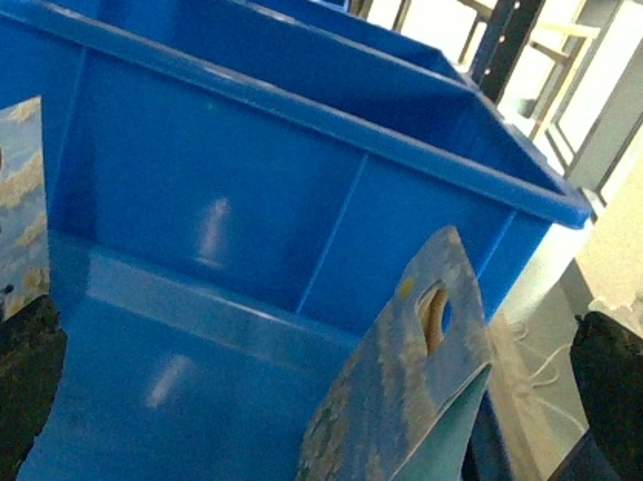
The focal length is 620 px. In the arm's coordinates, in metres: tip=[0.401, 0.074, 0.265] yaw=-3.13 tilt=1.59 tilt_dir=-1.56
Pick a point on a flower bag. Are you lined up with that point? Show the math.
Flower bag: at (400, 410)
Spot straight below the gripper: below the image
Error right in the image ≈ 0.070 m
Error up in the image ≈ 0.092 m
Image right, in the arm's axes = (cos(yaw), sin(yaw)) = (cos(-3.13), sin(-3.13)) = (-1.000, -0.012)
Image up, in the arm's axes = (-sin(yaw), cos(yaw)) = (0.012, -1.000)
Move = error right * image right + error up * image up = 0.070 * (-1.000, -0.012) + 0.092 * (0.012, -1.000) = (-0.069, -0.093) m
Goal = tip + move = (0.401, 0.074) + (-0.069, -0.093) = (0.332, -0.019) m
Distance to move = sqrt((-0.069)^2 + (-0.093)^2) = 0.116 m
Lined up (within 0.02 m)? 0.116 >= 0.02, so no
